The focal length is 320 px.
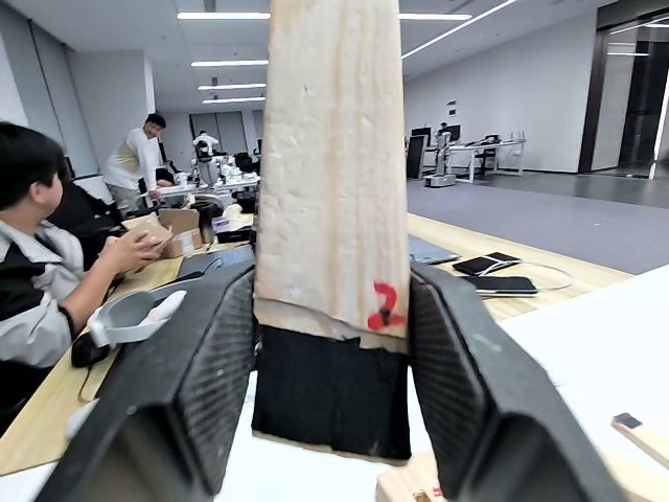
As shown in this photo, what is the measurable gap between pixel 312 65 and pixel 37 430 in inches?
24.84

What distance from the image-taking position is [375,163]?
8.3 cm

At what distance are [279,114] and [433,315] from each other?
0.216 feet

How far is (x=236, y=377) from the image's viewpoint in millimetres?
72

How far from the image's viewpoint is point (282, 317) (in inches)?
3.16

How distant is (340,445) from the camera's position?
78 mm

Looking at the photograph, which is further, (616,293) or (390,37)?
(616,293)

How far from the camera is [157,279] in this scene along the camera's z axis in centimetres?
99.3

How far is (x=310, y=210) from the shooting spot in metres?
0.083

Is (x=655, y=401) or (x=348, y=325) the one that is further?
(x=655, y=401)

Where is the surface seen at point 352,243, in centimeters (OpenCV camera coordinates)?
(0.5, -0.4, 8.1)

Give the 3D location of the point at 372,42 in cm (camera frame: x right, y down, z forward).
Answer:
(1.1, -6.0, 8.8)

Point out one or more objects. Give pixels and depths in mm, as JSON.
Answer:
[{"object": "wooden leg", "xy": [335, 157], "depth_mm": 84}]

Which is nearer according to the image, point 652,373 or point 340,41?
point 340,41

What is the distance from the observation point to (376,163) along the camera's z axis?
0.083 metres

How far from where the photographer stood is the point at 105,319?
1.775 ft

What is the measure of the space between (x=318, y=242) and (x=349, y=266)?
10 millimetres

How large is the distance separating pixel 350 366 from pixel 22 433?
626 millimetres
